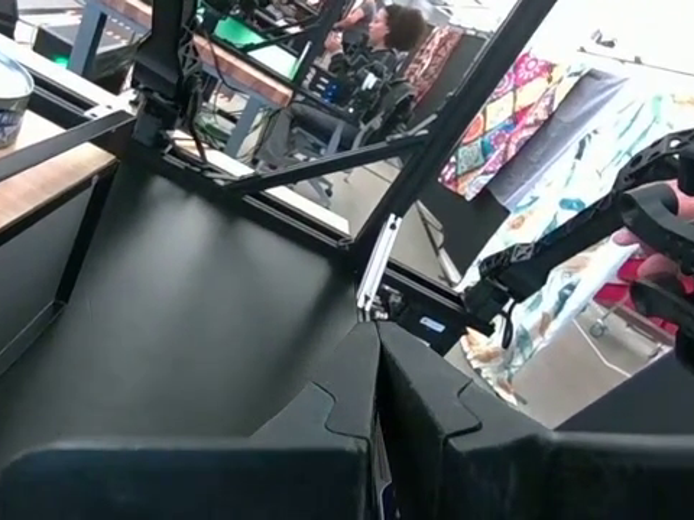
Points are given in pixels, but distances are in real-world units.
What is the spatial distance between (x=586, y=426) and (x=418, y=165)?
2.007 meters

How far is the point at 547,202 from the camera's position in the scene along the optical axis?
3131 mm

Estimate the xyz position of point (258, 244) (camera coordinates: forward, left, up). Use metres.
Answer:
(0.640, 0.122, 0.021)

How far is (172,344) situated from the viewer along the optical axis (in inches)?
16.24

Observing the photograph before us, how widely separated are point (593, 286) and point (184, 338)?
2489 millimetres

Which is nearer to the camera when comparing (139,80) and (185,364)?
(185,364)

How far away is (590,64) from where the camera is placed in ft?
11.156

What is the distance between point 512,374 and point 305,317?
94.05 inches

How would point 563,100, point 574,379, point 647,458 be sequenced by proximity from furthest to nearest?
1. point 563,100
2. point 574,379
3. point 647,458

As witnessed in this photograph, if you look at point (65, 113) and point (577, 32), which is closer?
point (65, 113)

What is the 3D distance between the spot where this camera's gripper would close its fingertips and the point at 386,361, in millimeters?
23

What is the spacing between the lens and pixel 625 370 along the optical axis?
3.717 meters

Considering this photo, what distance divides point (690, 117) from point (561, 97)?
4.101ft

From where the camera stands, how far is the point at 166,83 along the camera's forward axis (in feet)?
1.945

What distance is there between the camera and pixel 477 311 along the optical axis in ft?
2.671

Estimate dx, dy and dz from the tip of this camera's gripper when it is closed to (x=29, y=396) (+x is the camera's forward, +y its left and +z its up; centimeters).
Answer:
(19.6, 22.0, -7.1)

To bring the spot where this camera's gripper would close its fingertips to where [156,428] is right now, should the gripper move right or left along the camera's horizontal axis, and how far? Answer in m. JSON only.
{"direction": "left", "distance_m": 0.147}

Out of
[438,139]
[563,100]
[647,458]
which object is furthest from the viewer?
[563,100]

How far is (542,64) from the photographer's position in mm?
3872

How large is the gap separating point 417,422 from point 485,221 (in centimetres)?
381.5

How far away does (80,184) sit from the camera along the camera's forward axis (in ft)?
0.905

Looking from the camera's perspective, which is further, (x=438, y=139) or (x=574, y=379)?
(x=574, y=379)

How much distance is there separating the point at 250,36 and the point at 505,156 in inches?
102.81

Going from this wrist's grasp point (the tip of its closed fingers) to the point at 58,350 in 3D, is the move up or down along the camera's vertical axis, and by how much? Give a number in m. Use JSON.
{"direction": "down", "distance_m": 0.048}

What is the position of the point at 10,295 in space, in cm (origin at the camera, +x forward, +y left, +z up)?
(35.9, 26.4, -2.8)

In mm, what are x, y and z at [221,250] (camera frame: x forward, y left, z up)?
(579, 156, 12)

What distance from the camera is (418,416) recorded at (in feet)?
0.233
